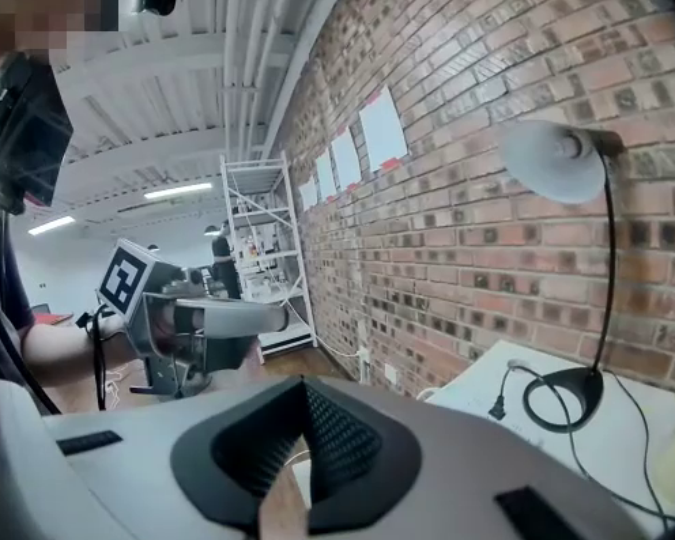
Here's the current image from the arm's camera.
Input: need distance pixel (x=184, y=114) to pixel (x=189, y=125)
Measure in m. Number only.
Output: 0.24
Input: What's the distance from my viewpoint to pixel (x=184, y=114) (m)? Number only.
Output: 1.70
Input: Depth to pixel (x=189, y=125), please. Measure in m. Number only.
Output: 1.92
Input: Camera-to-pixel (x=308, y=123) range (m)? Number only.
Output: 1.25
